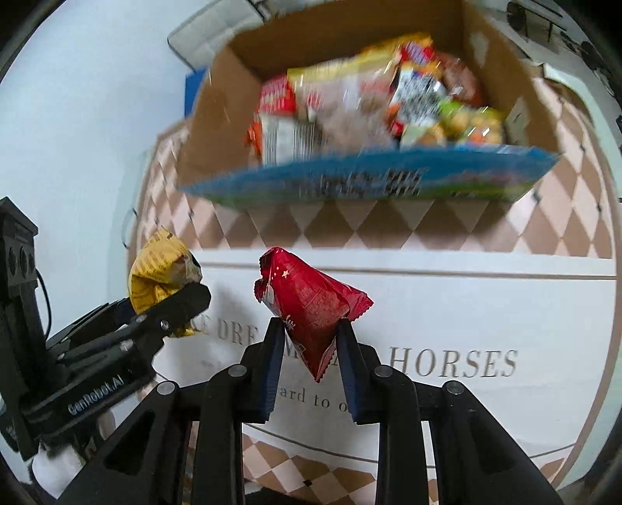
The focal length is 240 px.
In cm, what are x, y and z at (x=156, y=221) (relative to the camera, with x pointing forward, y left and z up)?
(41.0, 31.1, 8.4)

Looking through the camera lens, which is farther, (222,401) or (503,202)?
(503,202)

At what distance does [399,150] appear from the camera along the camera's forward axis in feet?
0.45

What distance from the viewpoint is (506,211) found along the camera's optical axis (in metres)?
0.18

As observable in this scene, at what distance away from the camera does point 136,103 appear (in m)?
0.53

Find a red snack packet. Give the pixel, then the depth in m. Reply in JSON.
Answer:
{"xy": [311, 299], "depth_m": 0.113}

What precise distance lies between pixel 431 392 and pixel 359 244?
0.18 metres

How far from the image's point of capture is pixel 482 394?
0.17m

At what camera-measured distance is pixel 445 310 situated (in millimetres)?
197

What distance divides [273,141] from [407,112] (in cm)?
14.0

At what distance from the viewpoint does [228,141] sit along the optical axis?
0.907 ft

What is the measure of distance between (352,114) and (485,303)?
0.21m

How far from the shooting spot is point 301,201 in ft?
0.87

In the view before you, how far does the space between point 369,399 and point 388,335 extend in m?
0.16

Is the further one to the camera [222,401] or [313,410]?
[313,410]

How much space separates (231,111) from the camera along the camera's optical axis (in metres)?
0.27

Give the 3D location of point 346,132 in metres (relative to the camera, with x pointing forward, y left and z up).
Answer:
(0.173, -0.030, 0.106)

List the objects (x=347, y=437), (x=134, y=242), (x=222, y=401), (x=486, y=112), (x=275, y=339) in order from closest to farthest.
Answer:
(x=222, y=401) < (x=275, y=339) < (x=486, y=112) < (x=347, y=437) < (x=134, y=242)
